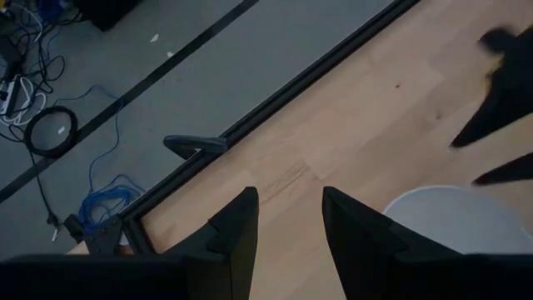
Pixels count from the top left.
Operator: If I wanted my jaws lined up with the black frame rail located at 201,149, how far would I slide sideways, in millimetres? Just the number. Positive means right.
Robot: -114
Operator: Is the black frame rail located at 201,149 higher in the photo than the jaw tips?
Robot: yes
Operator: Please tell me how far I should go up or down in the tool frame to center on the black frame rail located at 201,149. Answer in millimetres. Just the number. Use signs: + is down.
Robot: 80
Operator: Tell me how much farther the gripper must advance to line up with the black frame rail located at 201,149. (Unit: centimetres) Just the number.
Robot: 29.1
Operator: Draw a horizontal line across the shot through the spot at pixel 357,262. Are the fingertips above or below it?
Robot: above
